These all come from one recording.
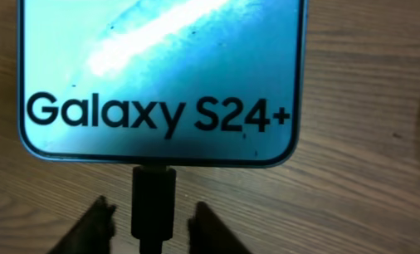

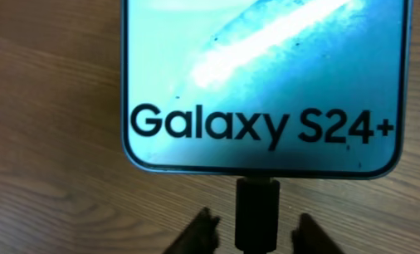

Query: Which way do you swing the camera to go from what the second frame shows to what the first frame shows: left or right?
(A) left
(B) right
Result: B
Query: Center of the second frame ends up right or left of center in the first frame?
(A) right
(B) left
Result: B
